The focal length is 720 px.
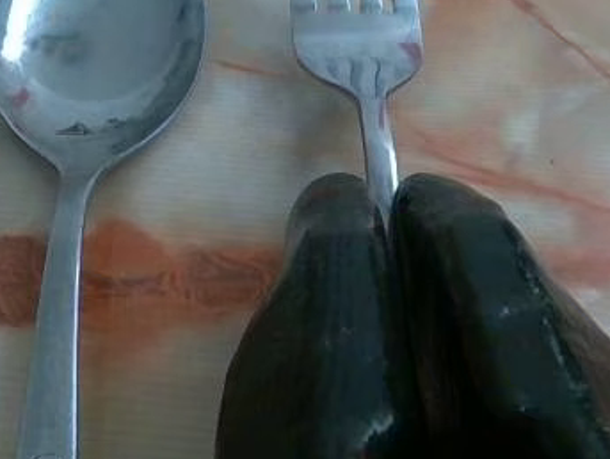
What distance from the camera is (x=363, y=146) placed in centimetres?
11.6

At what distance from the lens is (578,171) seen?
116 millimetres

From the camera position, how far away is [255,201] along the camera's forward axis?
11.1cm

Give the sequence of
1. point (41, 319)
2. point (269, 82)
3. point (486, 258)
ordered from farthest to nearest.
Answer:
point (269, 82)
point (41, 319)
point (486, 258)

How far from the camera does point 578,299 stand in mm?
102

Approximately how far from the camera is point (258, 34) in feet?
0.420

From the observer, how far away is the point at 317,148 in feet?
0.380

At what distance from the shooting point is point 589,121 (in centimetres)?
12.2

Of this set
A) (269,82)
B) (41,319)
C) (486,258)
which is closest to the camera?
(486,258)

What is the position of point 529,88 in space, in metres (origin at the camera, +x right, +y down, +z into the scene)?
(0.040, -0.025, 0.125)

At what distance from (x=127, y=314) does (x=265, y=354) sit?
3.3 cm

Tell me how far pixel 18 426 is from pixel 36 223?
0.030 m

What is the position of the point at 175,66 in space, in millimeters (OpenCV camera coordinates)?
(-21, -27, 117)

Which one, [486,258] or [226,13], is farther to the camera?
[226,13]

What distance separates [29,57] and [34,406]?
53 millimetres

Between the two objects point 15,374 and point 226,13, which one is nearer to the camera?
point 15,374

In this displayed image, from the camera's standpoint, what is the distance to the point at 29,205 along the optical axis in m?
0.110

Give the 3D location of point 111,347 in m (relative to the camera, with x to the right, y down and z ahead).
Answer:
(-0.026, 0.016, 0.099)

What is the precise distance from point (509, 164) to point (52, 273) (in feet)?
0.238

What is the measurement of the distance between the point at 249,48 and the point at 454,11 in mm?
41

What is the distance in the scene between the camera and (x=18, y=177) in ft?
0.370

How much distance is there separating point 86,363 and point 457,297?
5.2 centimetres

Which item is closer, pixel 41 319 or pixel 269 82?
pixel 41 319
